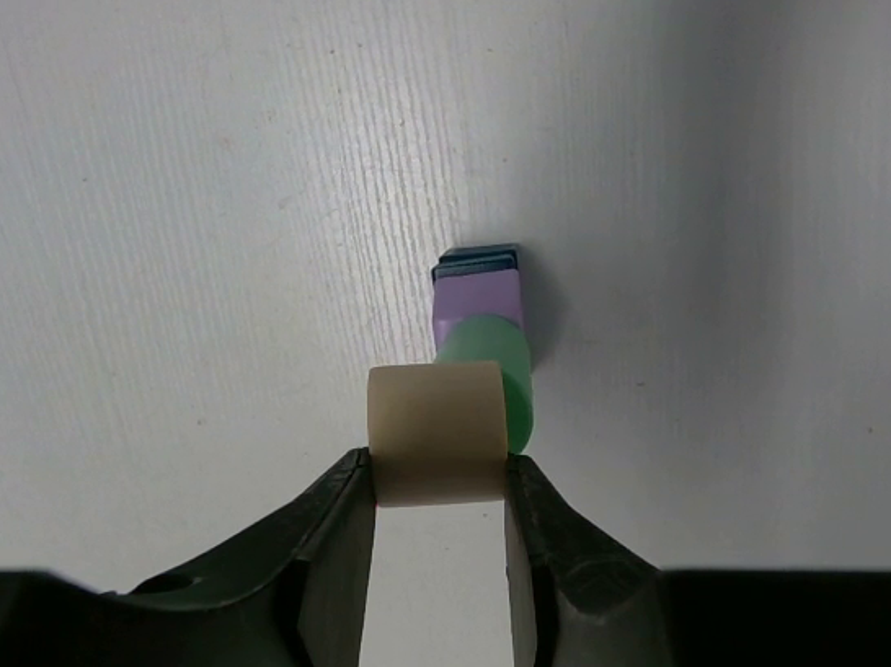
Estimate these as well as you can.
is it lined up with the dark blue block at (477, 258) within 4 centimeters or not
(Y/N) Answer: Y
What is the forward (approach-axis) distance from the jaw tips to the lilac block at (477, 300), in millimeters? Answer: around 81 millimeters
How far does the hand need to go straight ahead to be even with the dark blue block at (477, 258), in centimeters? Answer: around 11.0 centimeters
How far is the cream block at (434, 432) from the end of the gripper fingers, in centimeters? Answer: around 1.2 centimeters
